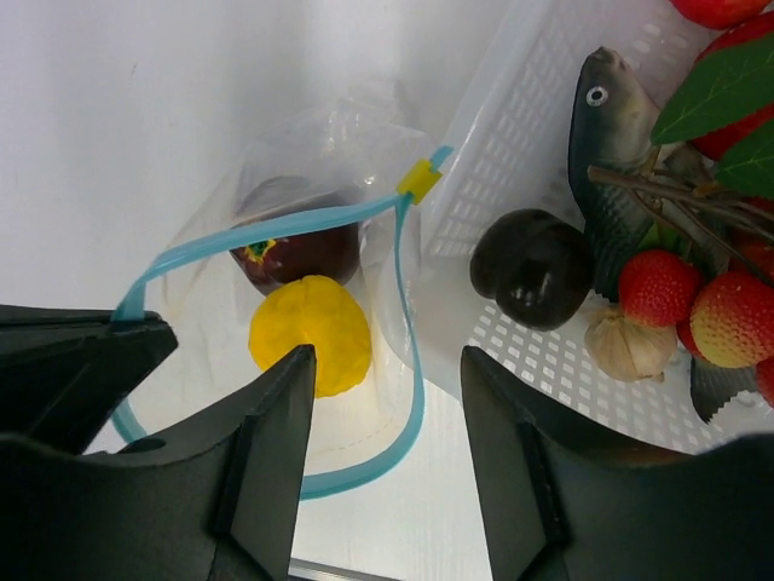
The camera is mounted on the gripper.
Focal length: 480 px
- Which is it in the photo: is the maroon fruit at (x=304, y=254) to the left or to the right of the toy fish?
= left
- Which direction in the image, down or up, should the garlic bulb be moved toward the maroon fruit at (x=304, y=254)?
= up
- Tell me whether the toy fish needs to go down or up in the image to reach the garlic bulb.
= down
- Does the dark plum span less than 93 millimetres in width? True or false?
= True
